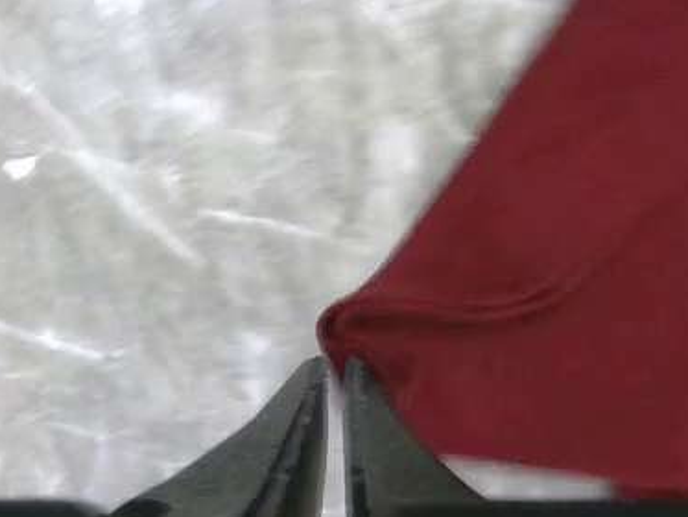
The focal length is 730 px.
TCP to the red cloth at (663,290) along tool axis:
2 inches
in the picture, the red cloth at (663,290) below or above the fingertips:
above
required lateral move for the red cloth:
right
